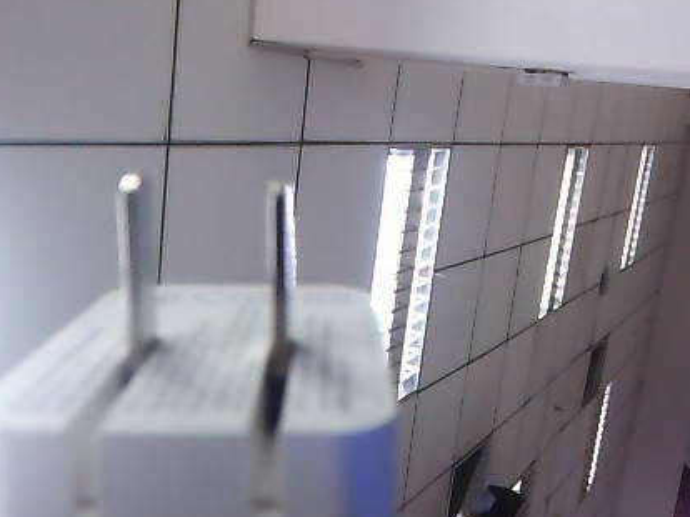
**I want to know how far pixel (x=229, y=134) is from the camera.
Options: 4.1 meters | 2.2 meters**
2.2 meters

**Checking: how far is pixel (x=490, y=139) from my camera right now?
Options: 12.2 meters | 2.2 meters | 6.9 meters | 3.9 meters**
3.9 meters

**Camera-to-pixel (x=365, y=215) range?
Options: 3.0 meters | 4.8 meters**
3.0 meters

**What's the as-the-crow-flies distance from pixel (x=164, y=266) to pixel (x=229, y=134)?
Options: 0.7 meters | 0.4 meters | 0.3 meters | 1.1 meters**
0.4 meters

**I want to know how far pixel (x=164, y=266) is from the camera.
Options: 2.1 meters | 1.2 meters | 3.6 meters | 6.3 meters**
2.1 meters

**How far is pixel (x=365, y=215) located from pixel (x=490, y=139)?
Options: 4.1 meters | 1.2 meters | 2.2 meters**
1.2 meters

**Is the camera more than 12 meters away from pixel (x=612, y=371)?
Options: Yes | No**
No

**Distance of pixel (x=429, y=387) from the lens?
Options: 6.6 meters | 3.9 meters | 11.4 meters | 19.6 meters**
3.9 meters

